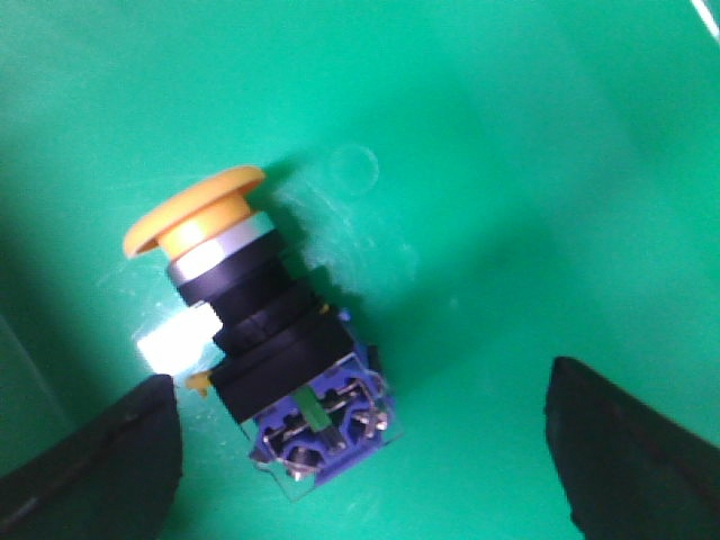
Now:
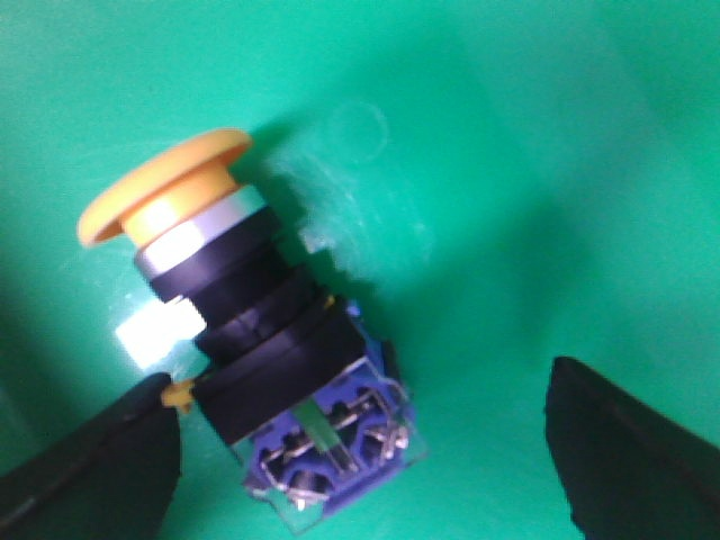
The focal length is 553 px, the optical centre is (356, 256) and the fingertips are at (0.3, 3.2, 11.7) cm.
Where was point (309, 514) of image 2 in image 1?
[304, 484]
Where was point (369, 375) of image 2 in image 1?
[356, 368]
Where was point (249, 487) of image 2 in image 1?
[254, 460]
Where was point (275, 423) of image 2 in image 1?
[277, 406]
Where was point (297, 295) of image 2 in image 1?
[299, 301]
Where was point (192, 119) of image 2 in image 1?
[215, 158]
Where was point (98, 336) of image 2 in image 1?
[132, 339]
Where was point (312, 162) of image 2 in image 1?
[315, 194]
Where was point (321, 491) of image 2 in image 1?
[314, 464]
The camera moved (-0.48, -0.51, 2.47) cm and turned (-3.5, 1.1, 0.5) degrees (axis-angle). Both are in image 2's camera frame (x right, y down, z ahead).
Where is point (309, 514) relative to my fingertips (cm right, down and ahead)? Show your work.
Same point in image 1: (304, 484)
Lens distortion: small
Without the rotation = (304, 484) rotated by (3.5, -1.1, -0.5) degrees = (296, 446)
Parallax in y = 446 - 514 = -68 px
Pixels from centre = 446 - 256 = 190 px
Depth = (focal length * move down - pixels from centre * move ahead) / parallax = (553 * (-0.51) - 190 * 2.47) / (-68) = (-282.03 - 469.3) / (-68) = -751.33 / (-68) = 11.0 cm
Right of the camera = (x - centre x) * depth / focal length = (309 - 356) * 11.0 / 553 = -0.9 cm
Down from the camera = (y - centre y) * depth / focal length = (514 - 256) * 11.0 / 553 = 5.1 cm
Offset = (right, down, depth) - fingertips = (-0.9, 5.1, 11.0) - (0.3, 3.2, 11.7) = (-1.2, 1.9, -0.7) cm
Between the fingers? maybe
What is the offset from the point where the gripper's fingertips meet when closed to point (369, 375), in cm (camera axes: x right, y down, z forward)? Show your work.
Same point in image 1: (356, 368)
Lens distortion: small
Without the rotation = (356, 368) rotated by (3.5, -1.1, -0.5) degrees = (346, 333)
Parallax in y = 333 - 375 = -42 px
Pixels from centre = 333 - 256 = 77 px
Depth = (focal length * move down - pixels from centre * move ahead) / parallax = (553 * (-0.51) - 77 * 2.47) / (-42) = (-282.03 - 190.19) / (-42) = -472.22 / (-42) = 11.2 cm
Right of the camera = (x - centre x) * depth / focal length = (369 - 356) * 11.2 / 553 = 0.3 cm
Down from the camera = (y - centre y) * depth / focal length = (375 - 256) * 11.2 / 553 = 2.4 cm
Offset = (right, down, depth) - fingertips = (0.3, 2.4, 11.2) - (0.3, 3.2, 11.7) = (0.0, -0.8, -0.5) cm
Between the fingers? yes
